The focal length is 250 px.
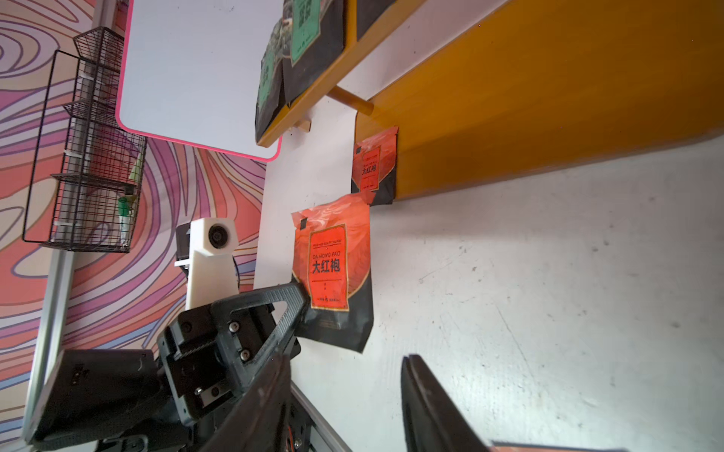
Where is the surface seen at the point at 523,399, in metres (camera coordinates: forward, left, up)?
(0.174, -0.120, -0.111)

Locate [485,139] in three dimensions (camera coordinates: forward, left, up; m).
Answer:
(0.209, -0.112, 0.067)

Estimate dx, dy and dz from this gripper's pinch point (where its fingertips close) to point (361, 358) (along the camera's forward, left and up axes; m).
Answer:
(0.215, -0.014, -0.101)

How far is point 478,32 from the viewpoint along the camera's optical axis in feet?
0.738

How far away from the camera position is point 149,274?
0.599m

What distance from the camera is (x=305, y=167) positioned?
20.05 inches

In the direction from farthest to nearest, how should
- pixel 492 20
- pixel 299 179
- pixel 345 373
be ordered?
pixel 299 179 > pixel 345 373 > pixel 492 20

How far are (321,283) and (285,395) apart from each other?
0.291ft

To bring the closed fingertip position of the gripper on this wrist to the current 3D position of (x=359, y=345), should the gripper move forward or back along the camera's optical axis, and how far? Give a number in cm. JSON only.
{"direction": "forward", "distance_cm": 5.1}

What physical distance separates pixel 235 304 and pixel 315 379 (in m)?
0.249

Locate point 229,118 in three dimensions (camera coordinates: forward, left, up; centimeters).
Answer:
(46.7, 22.1, 18.4)

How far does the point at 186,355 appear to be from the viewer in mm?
193

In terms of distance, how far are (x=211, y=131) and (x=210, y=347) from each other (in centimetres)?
38.6

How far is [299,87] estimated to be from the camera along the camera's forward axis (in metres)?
0.183

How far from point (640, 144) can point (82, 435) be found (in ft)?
1.312

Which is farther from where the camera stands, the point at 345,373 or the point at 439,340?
the point at 345,373

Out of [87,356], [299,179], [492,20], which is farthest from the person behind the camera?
[299,179]

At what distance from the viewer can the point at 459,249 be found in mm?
224

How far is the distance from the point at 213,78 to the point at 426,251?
47.0 cm

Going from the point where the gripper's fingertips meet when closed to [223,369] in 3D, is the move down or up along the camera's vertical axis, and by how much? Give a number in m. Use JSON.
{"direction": "down", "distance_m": 0.054}

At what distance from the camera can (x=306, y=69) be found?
17.5 cm

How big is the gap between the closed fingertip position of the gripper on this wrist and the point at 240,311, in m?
0.144

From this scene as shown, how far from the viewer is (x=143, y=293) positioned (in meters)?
0.591

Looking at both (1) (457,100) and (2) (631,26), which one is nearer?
(2) (631,26)

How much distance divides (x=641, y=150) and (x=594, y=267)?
67mm

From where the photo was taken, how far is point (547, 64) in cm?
17.8

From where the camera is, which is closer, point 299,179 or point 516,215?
point 516,215
